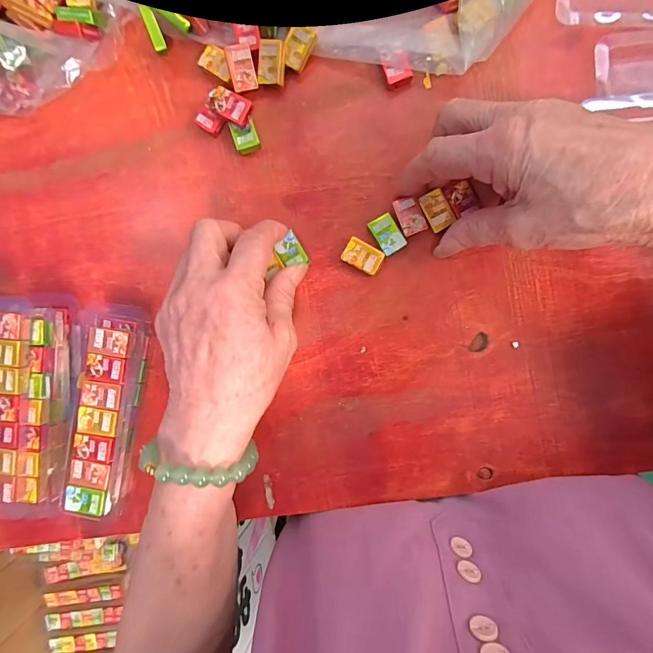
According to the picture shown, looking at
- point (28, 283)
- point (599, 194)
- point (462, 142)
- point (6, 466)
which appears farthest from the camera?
point (28, 283)

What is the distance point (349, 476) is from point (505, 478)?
0.344ft

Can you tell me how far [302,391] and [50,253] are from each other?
0.699 ft

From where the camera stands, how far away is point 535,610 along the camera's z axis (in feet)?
0.583

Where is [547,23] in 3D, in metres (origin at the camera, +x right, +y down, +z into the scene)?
(0.142, -0.195, 0.238)

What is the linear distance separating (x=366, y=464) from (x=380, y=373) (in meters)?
0.064

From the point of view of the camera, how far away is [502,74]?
0.802ft

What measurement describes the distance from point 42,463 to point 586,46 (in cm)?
44.3

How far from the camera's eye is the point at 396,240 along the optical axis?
0.244 metres

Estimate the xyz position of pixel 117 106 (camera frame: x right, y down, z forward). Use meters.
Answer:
(-0.151, -0.159, 0.267)

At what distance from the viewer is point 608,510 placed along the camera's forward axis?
204 mm

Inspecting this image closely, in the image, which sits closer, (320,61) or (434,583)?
(434,583)

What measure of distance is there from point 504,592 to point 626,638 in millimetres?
50

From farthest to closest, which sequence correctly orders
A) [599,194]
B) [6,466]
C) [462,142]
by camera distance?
[6,466] > [462,142] > [599,194]

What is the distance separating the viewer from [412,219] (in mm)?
242

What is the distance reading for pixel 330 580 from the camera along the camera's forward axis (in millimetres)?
211

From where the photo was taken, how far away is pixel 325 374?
0.257 meters

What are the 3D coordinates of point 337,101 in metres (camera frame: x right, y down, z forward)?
(0.007, -0.155, 0.253)

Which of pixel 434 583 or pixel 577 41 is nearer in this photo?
pixel 434 583

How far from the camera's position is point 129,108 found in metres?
0.266

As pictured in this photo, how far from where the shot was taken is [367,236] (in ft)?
0.814

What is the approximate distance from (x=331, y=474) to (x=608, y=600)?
0.156 metres
